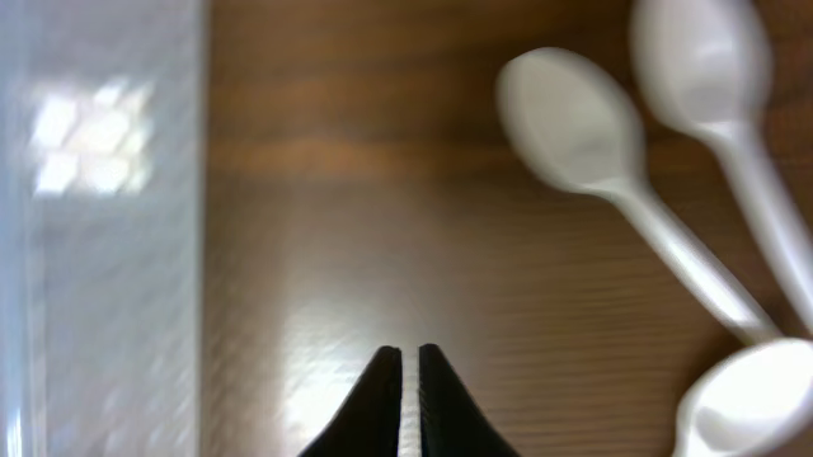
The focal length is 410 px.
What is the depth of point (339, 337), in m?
0.183
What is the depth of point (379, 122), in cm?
17.3
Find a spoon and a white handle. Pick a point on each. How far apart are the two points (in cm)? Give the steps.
Spoon: at (568, 116), depth ≈ 16.8 cm
White handle: at (692, 262), depth ≈ 17.0 cm
Difference in the image plane ≈ 8.0 cm
Depth difference = 17.0 - 16.8 = 0.2 cm
Distance = √(difference in the image plane² + depth difference²) = √(8.0² + 0.2²) = 8.0 cm
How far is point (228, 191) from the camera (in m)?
0.180
